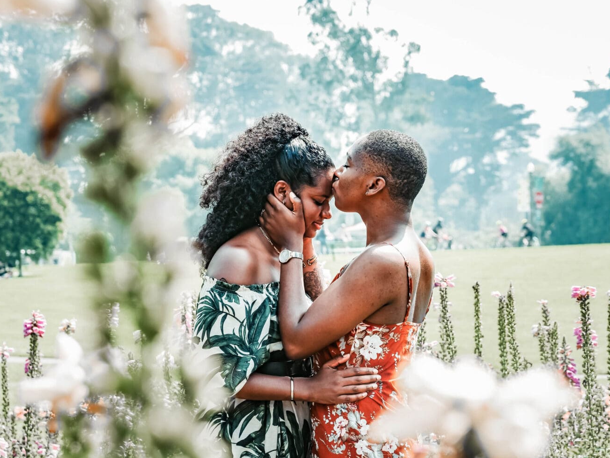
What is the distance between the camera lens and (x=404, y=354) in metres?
2.49

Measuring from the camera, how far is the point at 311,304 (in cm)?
241

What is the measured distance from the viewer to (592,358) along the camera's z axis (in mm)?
4651

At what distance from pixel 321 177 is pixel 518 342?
1215cm

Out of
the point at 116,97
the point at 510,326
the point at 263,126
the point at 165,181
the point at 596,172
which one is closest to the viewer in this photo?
the point at 116,97

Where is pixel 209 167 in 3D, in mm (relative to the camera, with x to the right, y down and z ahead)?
(-392, -253, 2917)

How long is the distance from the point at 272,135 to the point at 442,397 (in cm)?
203

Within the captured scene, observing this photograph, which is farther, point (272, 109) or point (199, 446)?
point (272, 109)

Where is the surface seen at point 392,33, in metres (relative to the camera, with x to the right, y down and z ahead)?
(6.94, -15.48, 55.60)

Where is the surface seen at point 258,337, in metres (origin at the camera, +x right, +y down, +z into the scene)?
(-0.15, 0.36, 2.30)

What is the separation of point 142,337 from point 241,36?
258 ft

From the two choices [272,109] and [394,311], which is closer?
[394,311]

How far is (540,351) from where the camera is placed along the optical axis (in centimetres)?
541

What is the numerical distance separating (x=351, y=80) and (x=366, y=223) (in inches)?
2243

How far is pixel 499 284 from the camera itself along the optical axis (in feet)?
74.6

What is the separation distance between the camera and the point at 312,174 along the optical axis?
2.55 m

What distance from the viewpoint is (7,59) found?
48.8 metres

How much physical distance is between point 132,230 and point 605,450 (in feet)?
16.1

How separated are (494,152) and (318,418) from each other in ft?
249

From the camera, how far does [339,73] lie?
57934mm

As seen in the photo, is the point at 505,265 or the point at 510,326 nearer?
the point at 510,326

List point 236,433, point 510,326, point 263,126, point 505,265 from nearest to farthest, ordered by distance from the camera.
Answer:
point 236,433 → point 263,126 → point 510,326 → point 505,265

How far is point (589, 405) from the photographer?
443 cm
